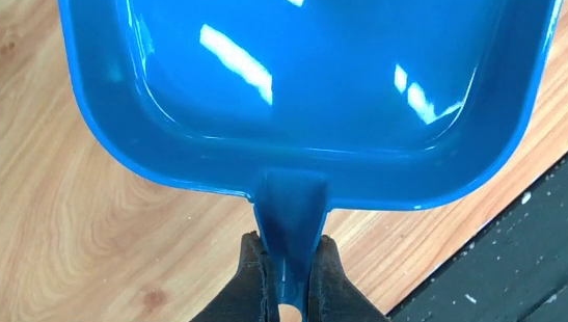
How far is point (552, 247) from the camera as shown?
0.265m

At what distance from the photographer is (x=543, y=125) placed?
25.2 centimetres

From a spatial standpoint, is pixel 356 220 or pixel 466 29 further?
pixel 356 220

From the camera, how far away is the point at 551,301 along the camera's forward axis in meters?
0.268

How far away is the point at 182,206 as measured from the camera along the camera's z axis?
270 millimetres

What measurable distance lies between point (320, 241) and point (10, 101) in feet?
0.709

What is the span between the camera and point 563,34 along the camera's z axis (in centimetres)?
24.2

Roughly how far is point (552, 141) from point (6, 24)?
0.311 metres

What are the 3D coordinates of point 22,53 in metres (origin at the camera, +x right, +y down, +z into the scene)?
(-0.143, -0.059, 0.254)

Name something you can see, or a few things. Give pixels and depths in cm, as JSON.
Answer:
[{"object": "pan", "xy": [308, 43], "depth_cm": 12.9}]

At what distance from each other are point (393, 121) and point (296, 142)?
0.030 meters

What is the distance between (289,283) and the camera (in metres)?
0.102

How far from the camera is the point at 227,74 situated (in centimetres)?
13.5

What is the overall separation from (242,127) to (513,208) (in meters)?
0.198

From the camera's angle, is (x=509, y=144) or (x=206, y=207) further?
(x=206, y=207)

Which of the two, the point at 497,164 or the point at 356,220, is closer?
the point at 497,164

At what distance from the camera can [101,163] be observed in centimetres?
26.6

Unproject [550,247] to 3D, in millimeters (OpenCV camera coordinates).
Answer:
(164, 53, 265)
